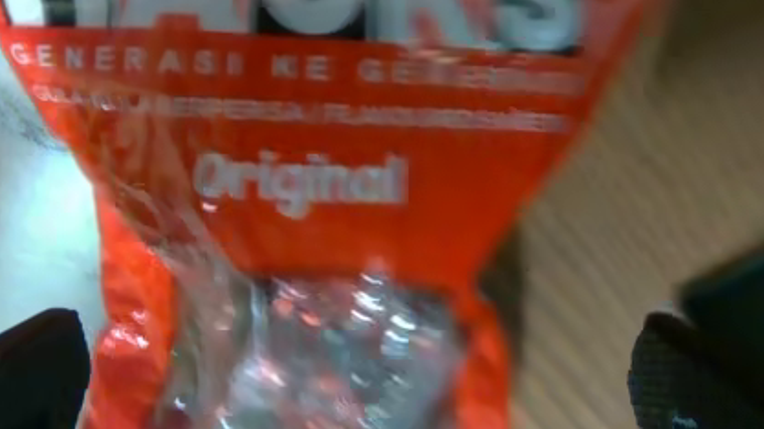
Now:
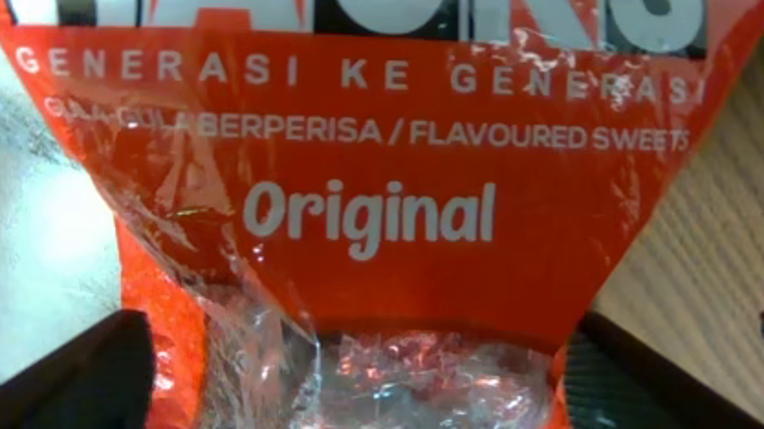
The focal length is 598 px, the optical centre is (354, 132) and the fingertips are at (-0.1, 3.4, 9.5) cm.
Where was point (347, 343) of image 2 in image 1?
[282, 287]
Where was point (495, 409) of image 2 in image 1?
[415, 348]
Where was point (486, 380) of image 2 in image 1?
[404, 320]
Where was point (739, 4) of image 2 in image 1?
[611, 12]
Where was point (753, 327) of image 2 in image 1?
[666, 297]
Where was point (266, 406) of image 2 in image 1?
[222, 353]
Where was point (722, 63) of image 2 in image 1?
[597, 60]
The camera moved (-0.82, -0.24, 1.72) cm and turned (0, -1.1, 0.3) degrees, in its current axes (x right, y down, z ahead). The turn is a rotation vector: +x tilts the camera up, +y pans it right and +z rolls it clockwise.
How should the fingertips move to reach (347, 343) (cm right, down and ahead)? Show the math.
In image 1: (282, 287)
Lens distortion: small
Without the rotation = (282, 287) rotated by (0, 1.1, -0.3) degrees = (294, 287)
Shift in y = 287 - 343 = -56 px
Pixels from centre = 287 - 132 = 155 px
Depth = (focal length × move down - pixels from centre × move ahead) / shift = (598 × (-0.24) - 155 × 1.72) / (-56) = (-143.52 - 266.6) / (-56) = -410.12 / (-56) = 7.3 cm
Right of the camera = (x - centre x) × depth / focal length = (347 - 354) × 7.3 / 598 = -0.1 cm
Down from the camera = (y - centre y) × depth / focal length = (343 - 132) × 7.3 / 598 = 2.6 cm
Offset = (right, down, depth) - fingertips = (-0.1, 2.6, 7.3) - (-0.1, 3.4, 9.5) = (0.0, -0.8, -2.2) cm
Is that point where the fingertips would close? maybe
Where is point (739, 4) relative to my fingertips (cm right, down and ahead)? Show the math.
In image 1: (611, 12)
Lens distortion: small
Without the rotation = (611, 12) rotated by (0, 1.1, -0.3) degrees = (624, 10)
Shift in x = 624 - 739 = -115 px
Pixels from centre = 624 - 354 = 270 px
Depth = (focal length × move right - pixels from centre × move ahead) / shift = (598 × (-0.82) - 270 × 1.72) / (-115) = (-490.36 - 464.4) / (-115) = -954.76 / (-115) = 8.3 cm
Right of the camera = (x - centre x) × depth / focal length = (739 - 354) × 8.3 / 598 = 5.3 cm
Down from the camera = (y - centre y) × depth / focal length = (4 - 132) × 8.3 / 598 = -1.8 cm
Offset = (right, down, depth) - fingertips = (5.3, -1.8, 8.3) - (-0.1, 3.4, 9.5) = (5.4, -5.2, -1.2) cm
Is that point where the fingertips would close? no
